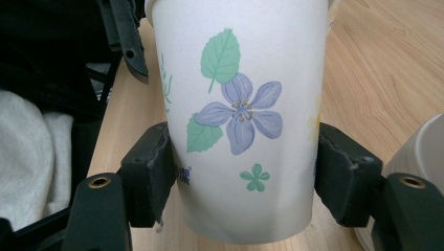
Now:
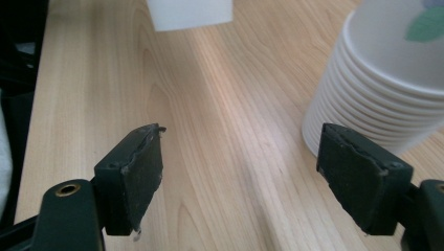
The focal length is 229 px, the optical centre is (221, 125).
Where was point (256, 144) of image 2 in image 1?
hidden
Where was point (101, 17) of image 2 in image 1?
hidden
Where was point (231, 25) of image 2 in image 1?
hidden
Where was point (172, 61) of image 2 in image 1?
hidden
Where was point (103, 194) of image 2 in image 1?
on the gripper
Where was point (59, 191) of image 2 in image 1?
on the gripper
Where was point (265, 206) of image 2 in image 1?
out of view
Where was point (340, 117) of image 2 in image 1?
hidden
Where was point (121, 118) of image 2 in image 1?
hidden
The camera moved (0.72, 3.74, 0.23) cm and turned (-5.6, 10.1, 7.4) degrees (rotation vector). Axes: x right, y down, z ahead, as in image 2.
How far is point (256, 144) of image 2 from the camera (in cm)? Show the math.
In image 1: hidden, so can't triangulate
Depth by eye ≈ 19.2 cm
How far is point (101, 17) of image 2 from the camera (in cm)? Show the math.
In image 1: hidden, so can't triangulate
Depth by eye ≈ 30.8 cm
